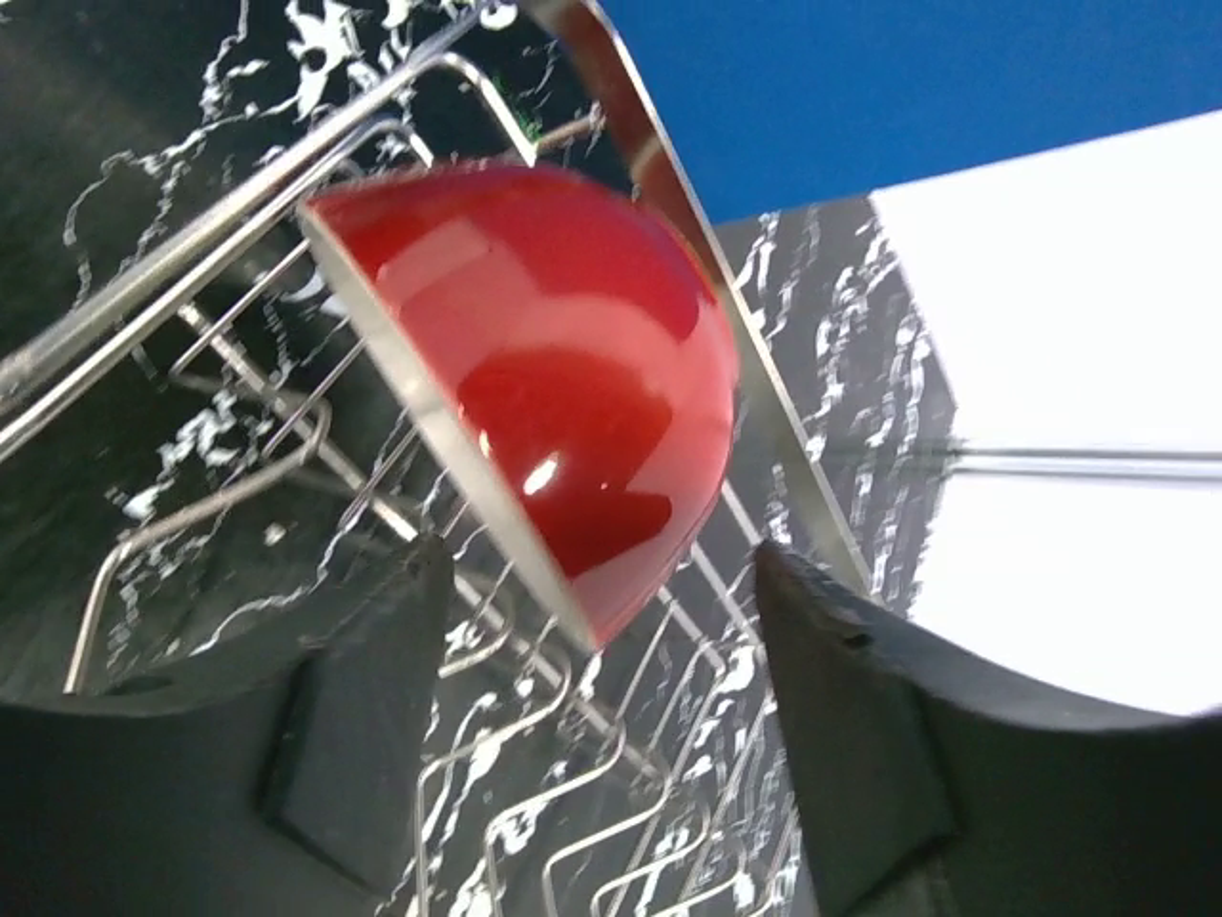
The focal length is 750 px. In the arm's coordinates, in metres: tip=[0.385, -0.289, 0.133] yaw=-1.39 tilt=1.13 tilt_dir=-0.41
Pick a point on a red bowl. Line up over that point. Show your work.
Red bowl: at (545, 325)
Going straight down, the gripper lands at: (604, 562)
Offset right in the picture: about -0.021 m
Offset up in the picture: about 0.043 m
Picture right, in the arm's axes = (cos(yaw), sin(yaw)) = (cos(-1.39), sin(-1.39)) = (0.180, -0.984)
Picture up, in the arm's axes = (-sin(yaw), cos(yaw)) = (0.984, 0.180)
Move = offset right * picture right + offset up * picture up = -0.021 * (0.180, -0.984) + 0.043 * (0.984, 0.180) = (0.039, 0.028) m
Goal = tip + move = (0.385, -0.289) + (0.039, 0.028) = (0.424, -0.261) m
Length of the move = sqrt(0.039^2 + 0.028^2) = 0.048 m
Lined up to begin with (within 0.02 m)? 0.048 >= 0.02, so no
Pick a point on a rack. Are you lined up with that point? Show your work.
Rack: at (707, 860)
Going straight down, the gripper lands at: (604, 562)
Offset right in the picture: about 0.231 m
Offset up in the picture: about -0.202 m
Picture right, in the arm's axes = (cos(yaw), sin(yaw)) = (cos(-1.39), sin(-1.39)) = (0.180, -0.984)
Picture up, in the arm's axes = (-sin(yaw), cos(yaw)) = (0.984, 0.180)
Move = offset right * picture right + offset up * picture up = 0.231 * (0.180, -0.984) + (-0.202) * (0.984, 0.180) = (-0.157, -0.264) m
Goal = tip + move = (0.385, -0.289) + (-0.157, -0.264) = (0.228, -0.553) m
Length of the move = sqrt((-0.157)^2 + (-0.264)^2) = 0.307 m
Lined up (within 0.02 m)? 0.307 >= 0.02, so no
